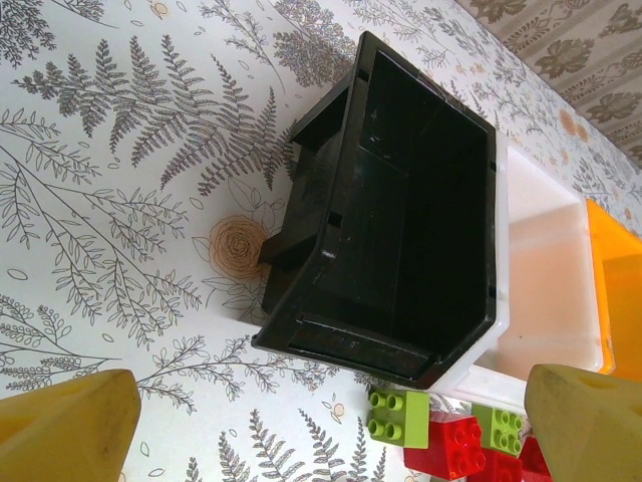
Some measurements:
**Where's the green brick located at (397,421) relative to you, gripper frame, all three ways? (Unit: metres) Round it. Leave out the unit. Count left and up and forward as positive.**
[-0.04, -0.13, 0.09]

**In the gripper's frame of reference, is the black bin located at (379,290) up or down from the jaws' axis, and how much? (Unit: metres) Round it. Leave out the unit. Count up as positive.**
-0.08

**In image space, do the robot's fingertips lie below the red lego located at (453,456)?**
no

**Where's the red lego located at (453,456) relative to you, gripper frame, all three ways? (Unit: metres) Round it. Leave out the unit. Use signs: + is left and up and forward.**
[-0.08, -0.14, 0.08]

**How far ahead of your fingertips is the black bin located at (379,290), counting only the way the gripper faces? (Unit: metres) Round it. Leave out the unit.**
0.17

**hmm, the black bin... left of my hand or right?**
right

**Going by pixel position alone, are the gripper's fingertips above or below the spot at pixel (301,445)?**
above

